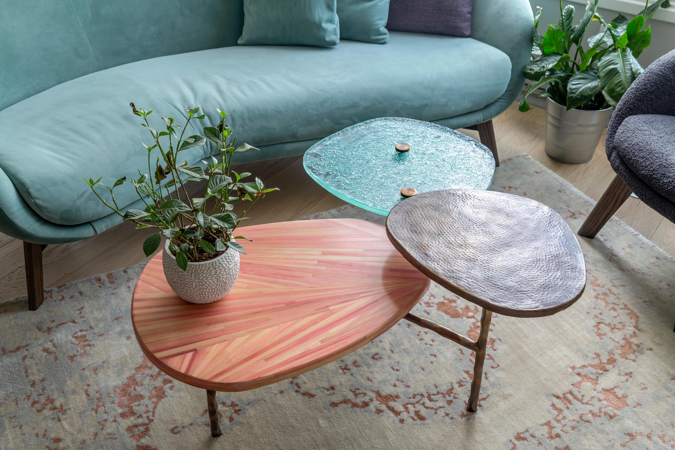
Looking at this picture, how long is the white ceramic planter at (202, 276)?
Around 0.13 metres
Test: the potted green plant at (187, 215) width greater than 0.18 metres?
Yes
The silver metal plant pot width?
Around 0.24 metres
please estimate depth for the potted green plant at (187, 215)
Around 1.18 metres
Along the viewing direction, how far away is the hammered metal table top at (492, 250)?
Around 1.28 metres
